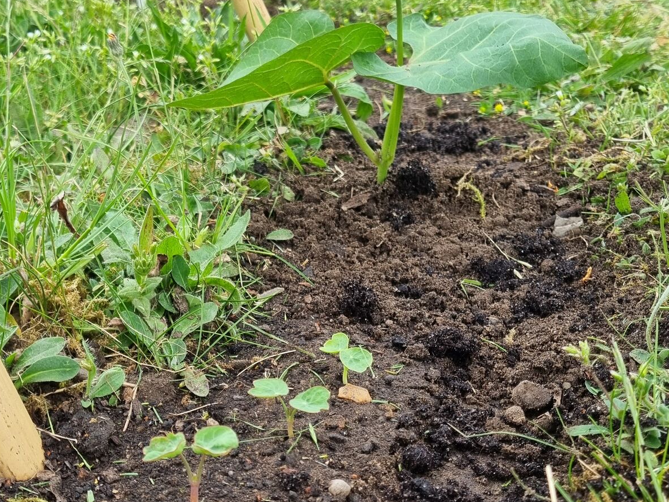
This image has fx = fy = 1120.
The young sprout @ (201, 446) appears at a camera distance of 0.359m.
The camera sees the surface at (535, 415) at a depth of 0.400m.
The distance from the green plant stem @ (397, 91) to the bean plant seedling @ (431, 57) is 0.021m.
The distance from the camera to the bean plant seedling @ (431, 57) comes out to 0.481m.
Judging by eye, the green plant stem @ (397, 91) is 0.492m from the camera.
